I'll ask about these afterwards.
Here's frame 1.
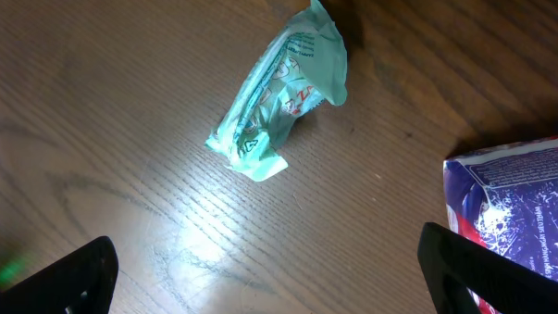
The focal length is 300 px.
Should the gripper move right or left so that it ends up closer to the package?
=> Right.
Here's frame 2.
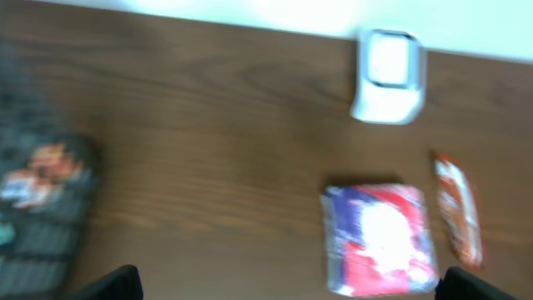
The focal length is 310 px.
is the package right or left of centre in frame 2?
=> Right.
